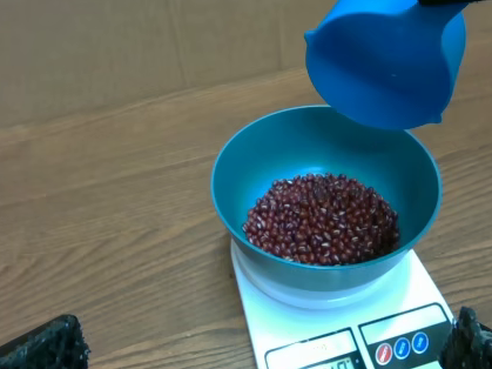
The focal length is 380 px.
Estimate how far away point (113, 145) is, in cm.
49.1
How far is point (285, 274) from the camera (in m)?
0.253
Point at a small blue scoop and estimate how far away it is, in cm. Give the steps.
Pixel: (386, 42)
Edges: (307, 57), (461, 61)
Size in the image = sqrt((461 - 307)^2 + (61 - 57)^2) = 154 px
Real size: about 8.6 cm
Distance from the camera = focal length * real size / size in the image = 380 * 8.6 / 154 = 21.2 cm
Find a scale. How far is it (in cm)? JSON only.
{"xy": [348, 343], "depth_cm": 28.0}
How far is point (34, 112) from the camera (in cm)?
53.4
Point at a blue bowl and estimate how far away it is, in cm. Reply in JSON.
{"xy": [301, 141], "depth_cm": 35.5}
